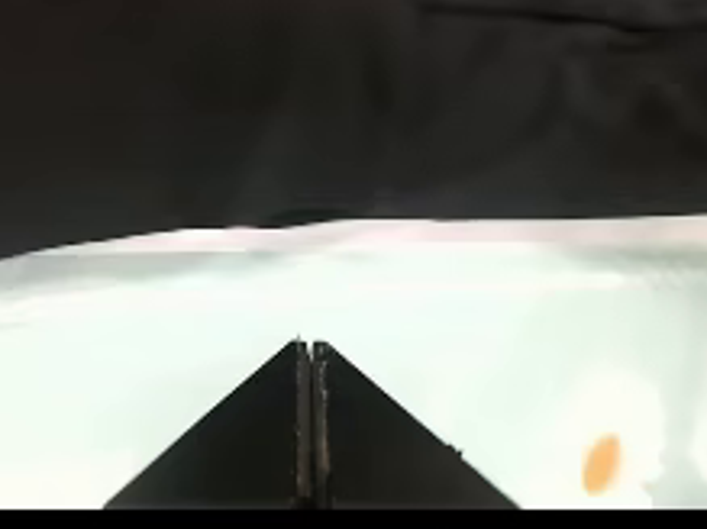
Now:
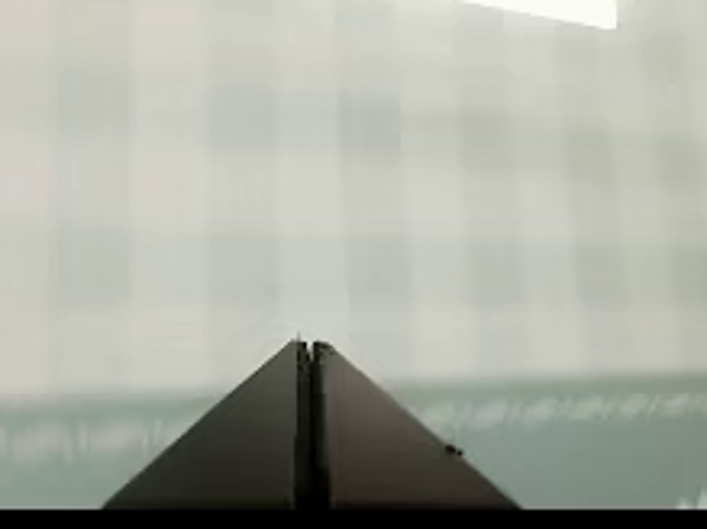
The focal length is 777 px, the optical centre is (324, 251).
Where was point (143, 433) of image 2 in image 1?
out of view
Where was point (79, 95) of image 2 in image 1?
out of view
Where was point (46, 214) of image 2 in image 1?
out of view
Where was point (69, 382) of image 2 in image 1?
out of view
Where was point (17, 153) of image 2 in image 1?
out of view
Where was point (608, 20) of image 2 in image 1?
out of view
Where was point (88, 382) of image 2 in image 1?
out of view
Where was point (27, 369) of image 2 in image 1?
out of view
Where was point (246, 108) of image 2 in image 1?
out of view
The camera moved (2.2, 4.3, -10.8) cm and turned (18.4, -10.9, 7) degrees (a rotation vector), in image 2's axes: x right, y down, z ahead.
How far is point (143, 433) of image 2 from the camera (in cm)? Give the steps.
Same point in image 1: out of view, so can't triangulate
Estimated depth ≈ 36.5 cm
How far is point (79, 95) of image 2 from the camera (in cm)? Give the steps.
Same point in image 1: out of view, so can't triangulate
Estimated depth ≈ 38.1 cm
